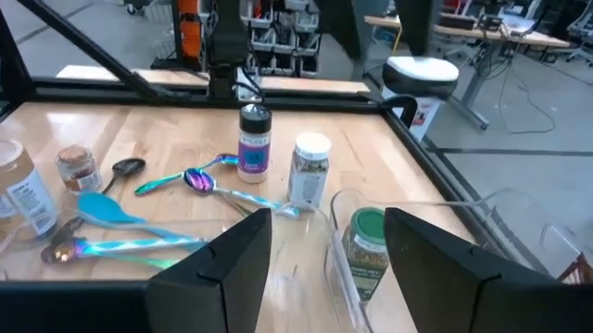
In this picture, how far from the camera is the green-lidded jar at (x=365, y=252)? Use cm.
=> The green-lidded jar at (x=365, y=252) sits about 26.9 centimeters away.
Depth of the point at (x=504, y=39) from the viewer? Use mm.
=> I'd estimate 2211 millimeters.
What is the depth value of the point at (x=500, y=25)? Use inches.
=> 90.0 inches or so.
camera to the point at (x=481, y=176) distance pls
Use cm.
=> The point at (x=481, y=176) sits about 204.8 centimeters away.
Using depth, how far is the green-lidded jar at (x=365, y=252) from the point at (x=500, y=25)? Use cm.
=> I get 277.7 centimeters.
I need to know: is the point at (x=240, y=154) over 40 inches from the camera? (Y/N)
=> N.
